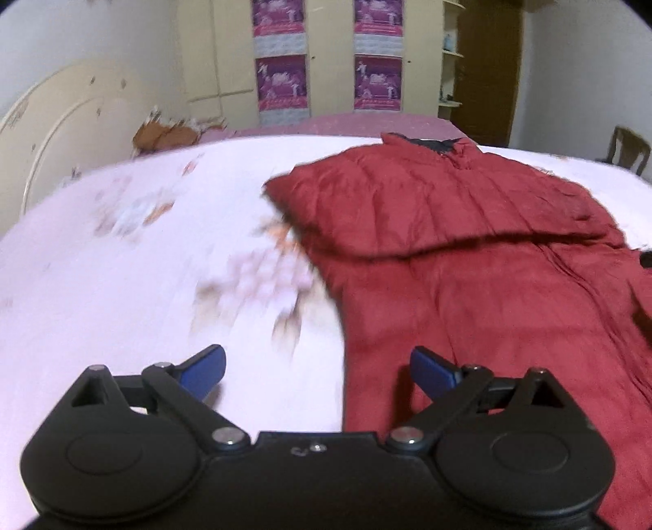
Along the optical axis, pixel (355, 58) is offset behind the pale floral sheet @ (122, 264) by 63.6 inches.
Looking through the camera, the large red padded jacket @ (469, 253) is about 9.3 inches away.
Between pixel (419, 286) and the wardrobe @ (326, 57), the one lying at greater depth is the wardrobe @ (326, 57).
